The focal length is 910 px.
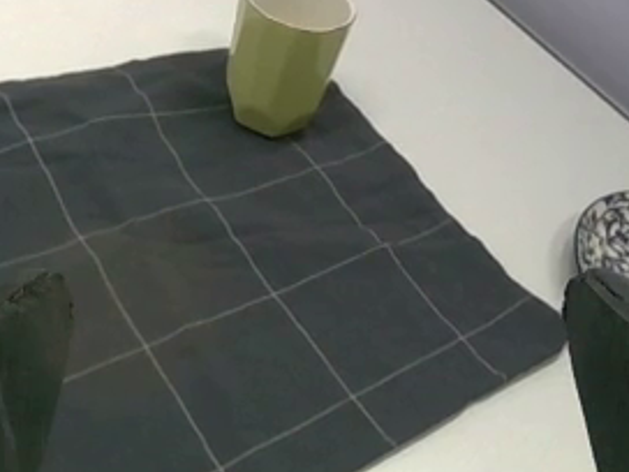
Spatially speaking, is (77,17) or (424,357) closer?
(424,357)

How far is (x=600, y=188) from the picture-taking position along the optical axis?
767 mm

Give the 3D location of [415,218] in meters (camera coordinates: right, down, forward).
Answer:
(0.075, -0.013, 0.675)

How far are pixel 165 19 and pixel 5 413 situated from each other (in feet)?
2.247

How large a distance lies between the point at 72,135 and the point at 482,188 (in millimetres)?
318

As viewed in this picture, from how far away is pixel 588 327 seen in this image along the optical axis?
141 millimetres

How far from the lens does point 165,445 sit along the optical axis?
0.499 m

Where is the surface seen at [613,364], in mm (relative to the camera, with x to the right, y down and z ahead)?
(42, 18, 127)

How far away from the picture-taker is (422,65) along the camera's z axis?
824 millimetres

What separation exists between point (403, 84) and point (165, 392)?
39.2 centimetres

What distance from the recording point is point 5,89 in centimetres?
64.6

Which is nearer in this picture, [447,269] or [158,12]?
[447,269]

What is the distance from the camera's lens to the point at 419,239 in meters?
0.661

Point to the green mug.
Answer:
[290, 47]

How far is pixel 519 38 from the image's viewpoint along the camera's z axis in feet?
2.995

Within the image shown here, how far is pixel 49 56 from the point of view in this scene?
0.698 metres

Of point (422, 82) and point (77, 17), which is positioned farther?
point (422, 82)

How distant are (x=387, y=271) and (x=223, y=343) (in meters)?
0.136
